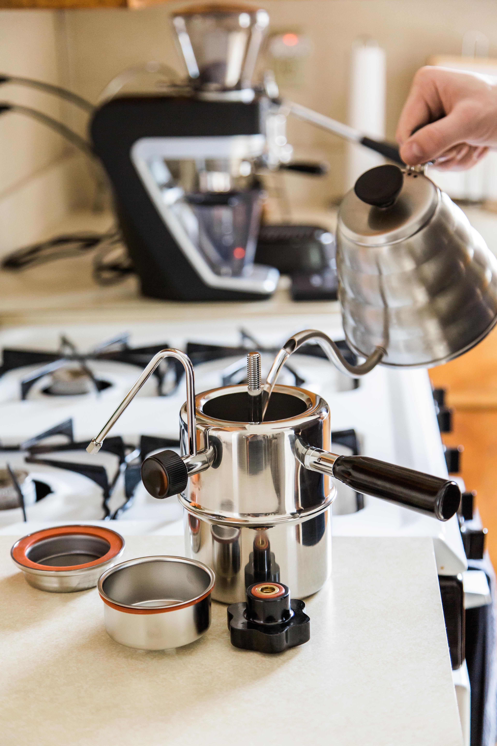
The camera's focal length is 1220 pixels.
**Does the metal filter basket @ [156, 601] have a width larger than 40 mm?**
Yes

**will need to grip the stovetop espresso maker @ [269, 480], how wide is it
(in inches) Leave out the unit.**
9.8

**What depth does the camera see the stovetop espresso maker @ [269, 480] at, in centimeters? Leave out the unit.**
83.6

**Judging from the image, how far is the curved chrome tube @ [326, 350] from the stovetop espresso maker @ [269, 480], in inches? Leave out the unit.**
5.6

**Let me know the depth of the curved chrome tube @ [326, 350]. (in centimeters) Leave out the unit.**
93.6

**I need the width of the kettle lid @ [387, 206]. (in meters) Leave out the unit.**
0.081

